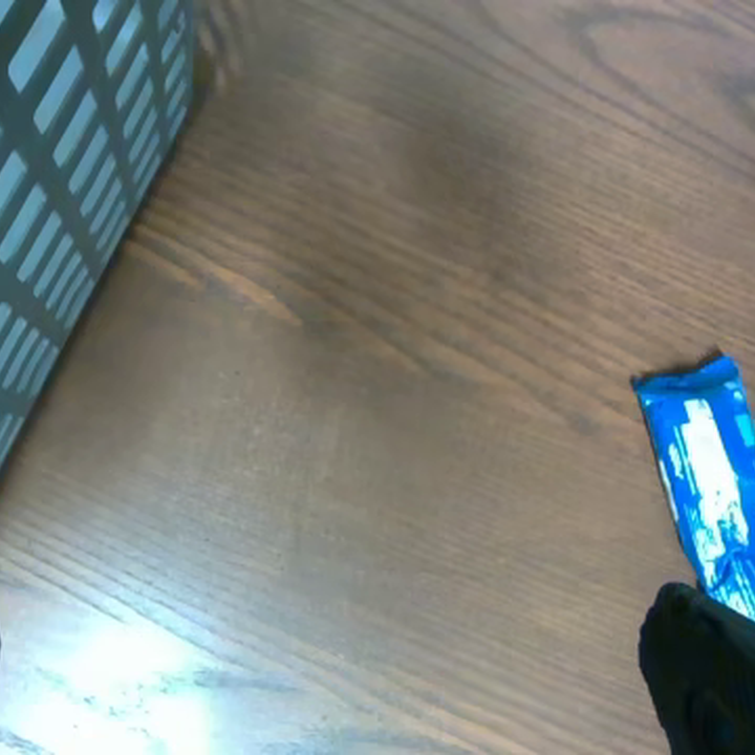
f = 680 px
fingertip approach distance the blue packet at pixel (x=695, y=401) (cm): 27.0
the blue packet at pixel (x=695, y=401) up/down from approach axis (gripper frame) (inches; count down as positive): 4.3
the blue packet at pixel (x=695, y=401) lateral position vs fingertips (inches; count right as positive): 8.5
